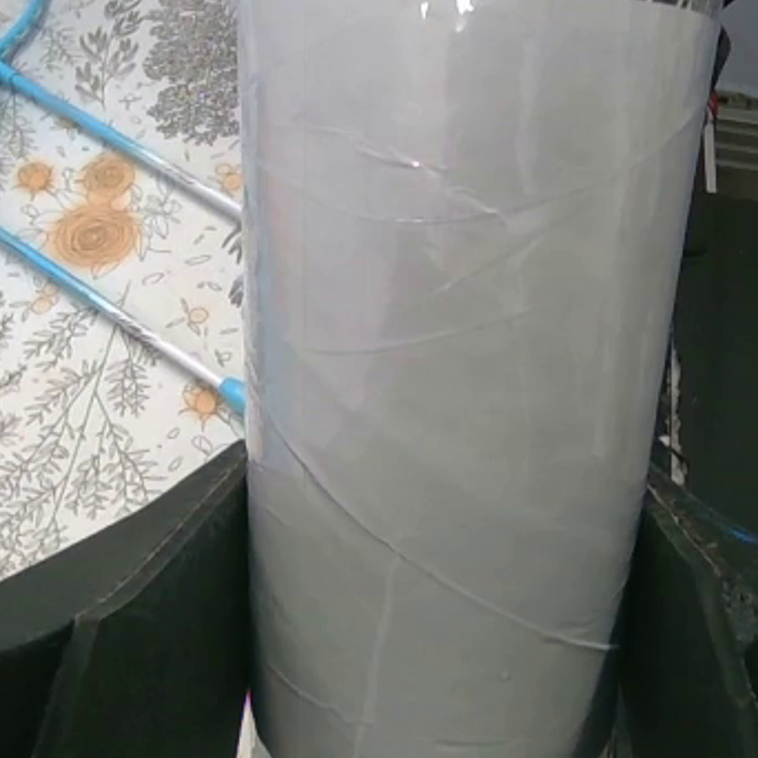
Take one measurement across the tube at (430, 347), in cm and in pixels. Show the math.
Actual span ≈ 5.1 cm
Edge pixels: (247, 347), (663, 347)
Span in pixels = 663 − 247 = 416 px
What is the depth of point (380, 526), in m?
0.097
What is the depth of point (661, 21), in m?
0.087
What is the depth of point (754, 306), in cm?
45.5
